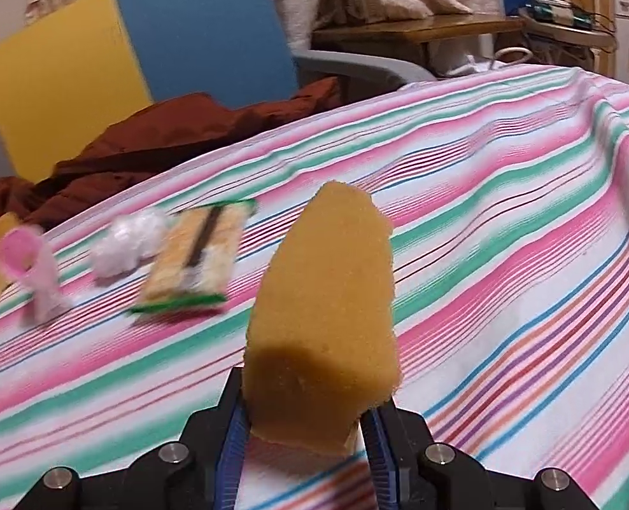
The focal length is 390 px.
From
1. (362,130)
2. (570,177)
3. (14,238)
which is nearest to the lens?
(14,238)

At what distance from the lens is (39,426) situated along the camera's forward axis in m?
0.16

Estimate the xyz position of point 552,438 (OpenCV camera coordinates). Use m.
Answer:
(0.089, 0.066, 0.113)

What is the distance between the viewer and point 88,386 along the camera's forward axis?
0.18 meters

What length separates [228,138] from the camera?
463 mm

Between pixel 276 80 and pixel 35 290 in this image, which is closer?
pixel 35 290

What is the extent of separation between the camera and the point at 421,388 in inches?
5.82

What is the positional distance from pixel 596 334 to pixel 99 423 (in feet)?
0.78

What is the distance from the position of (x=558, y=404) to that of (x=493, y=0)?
178.4 centimetres

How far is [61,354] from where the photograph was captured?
201 millimetres

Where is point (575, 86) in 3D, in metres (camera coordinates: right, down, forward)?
(0.343, -0.226, 0.397)

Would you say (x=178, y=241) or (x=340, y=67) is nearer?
(x=178, y=241)

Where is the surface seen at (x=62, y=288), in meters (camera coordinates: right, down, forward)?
(-0.197, 0.024, 0.261)

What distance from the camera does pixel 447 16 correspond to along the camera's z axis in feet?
3.50

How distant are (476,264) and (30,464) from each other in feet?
0.85

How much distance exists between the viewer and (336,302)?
8.8 cm

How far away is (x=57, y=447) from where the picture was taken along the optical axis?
0.15m

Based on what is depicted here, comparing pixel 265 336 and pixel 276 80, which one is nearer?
pixel 265 336

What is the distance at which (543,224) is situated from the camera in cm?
21.3

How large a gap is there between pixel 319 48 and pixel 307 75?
9.92 inches

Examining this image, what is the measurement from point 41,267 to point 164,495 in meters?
0.22

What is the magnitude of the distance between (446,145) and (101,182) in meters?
0.43

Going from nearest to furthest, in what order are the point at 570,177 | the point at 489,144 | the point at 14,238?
the point at 14,238, the point at 570,177, the point at 489,144
